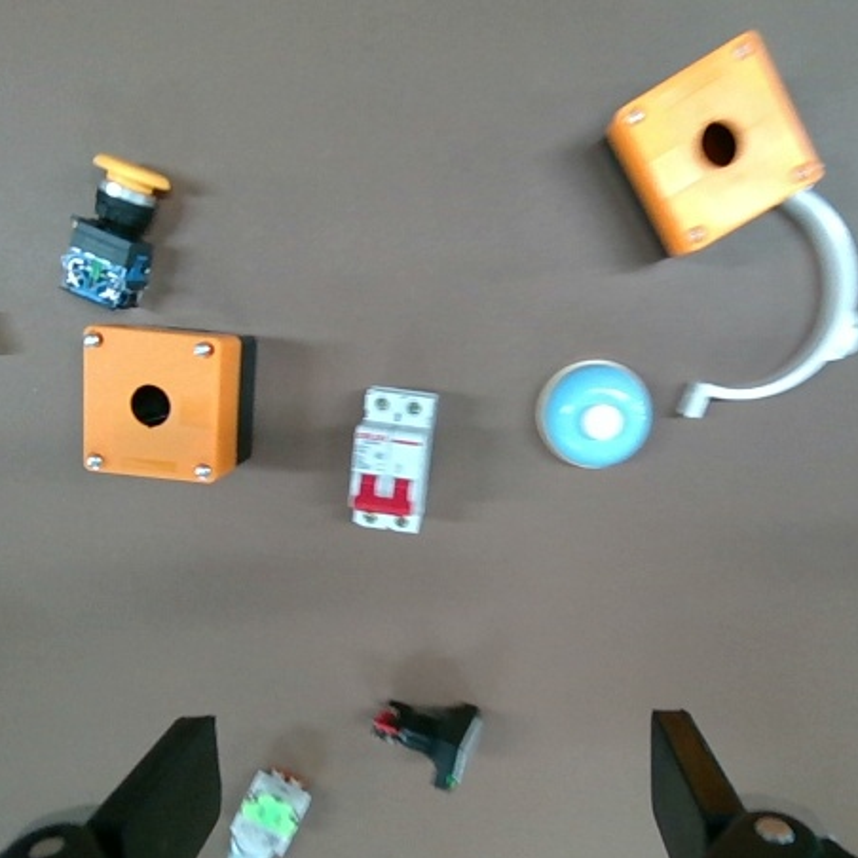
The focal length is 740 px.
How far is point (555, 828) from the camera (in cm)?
49.7
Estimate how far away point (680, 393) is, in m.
0.438
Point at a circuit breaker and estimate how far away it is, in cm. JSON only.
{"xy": [391, 445], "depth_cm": 38.2}
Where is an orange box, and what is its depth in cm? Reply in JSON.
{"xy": [712, 147], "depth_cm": 35.9}
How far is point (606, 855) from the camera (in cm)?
50.0
